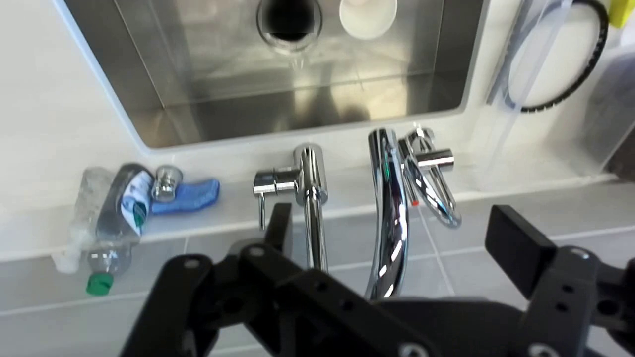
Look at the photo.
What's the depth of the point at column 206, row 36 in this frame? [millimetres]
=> 658 mm
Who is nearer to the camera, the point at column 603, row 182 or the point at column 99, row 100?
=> The point at column 99, row 100
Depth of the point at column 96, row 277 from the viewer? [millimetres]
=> 604 mm
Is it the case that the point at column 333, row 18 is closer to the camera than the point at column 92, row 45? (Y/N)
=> N
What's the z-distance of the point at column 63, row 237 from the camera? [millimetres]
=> 683 mm
